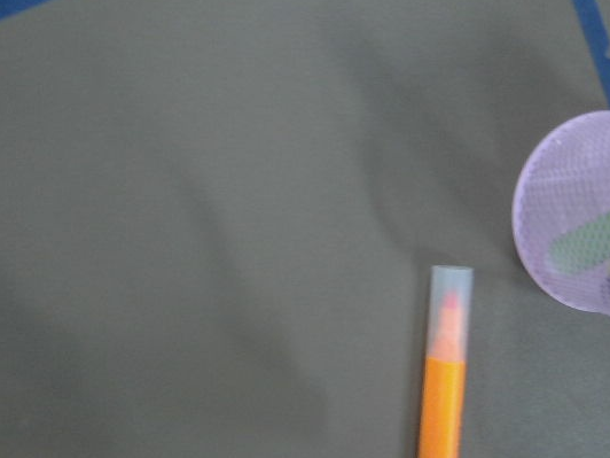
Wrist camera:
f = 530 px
Using depth, how far is the spot at (x=347, y=387) from the spot at (x=14, y=168)? roughly 148 mm
How far is the spot at (x=244, y=398) from me, looking through this camera? roughly 206 mm
At what distance from the camera does the spot at (x=184, y=91) appear? roughly 199 mm
